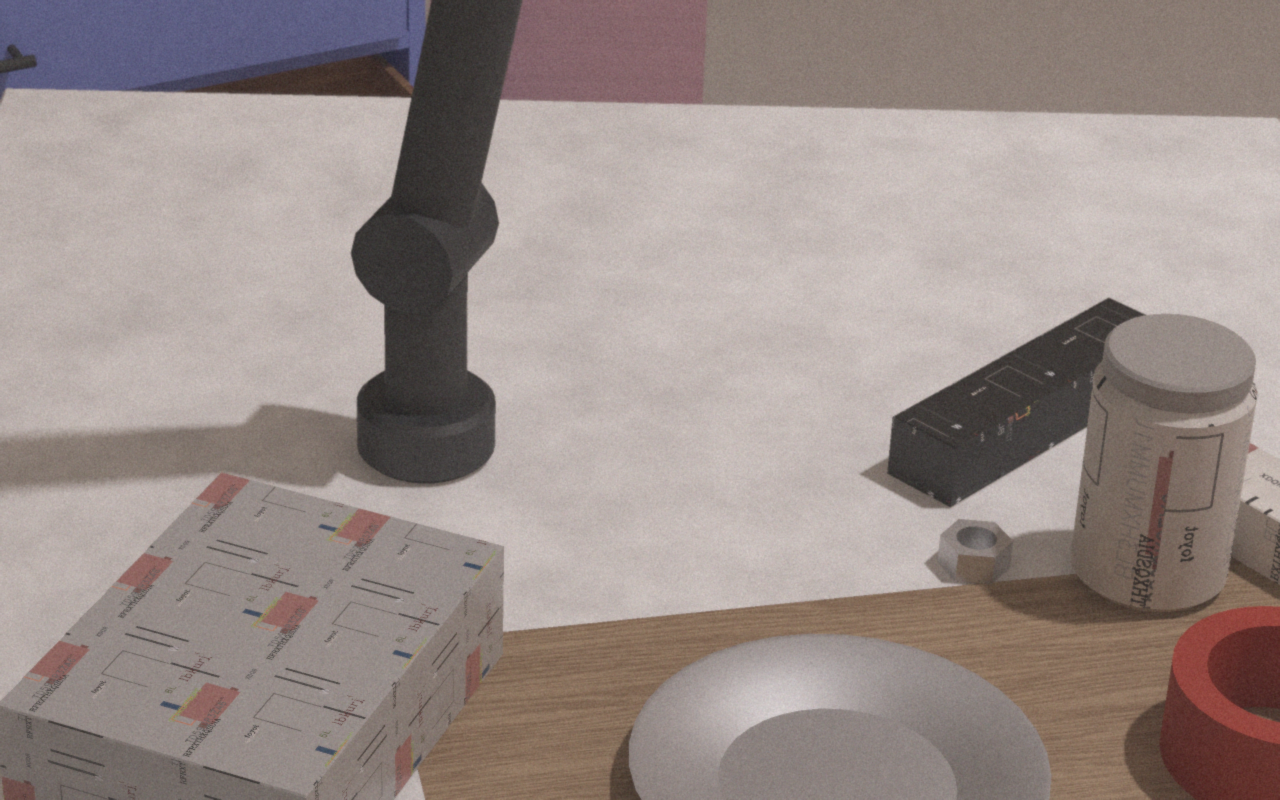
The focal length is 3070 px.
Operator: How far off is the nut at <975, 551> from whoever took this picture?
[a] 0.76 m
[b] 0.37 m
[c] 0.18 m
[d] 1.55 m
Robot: d
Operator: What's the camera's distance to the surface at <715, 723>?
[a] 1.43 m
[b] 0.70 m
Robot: a
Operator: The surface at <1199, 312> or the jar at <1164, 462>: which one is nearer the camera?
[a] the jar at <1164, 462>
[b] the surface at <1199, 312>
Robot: a
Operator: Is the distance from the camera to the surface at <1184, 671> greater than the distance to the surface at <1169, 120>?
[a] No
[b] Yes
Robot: a
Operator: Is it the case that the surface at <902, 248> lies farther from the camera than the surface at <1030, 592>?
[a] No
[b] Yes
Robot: b
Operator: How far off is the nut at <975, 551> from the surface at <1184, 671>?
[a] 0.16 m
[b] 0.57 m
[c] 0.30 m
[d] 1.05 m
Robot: a
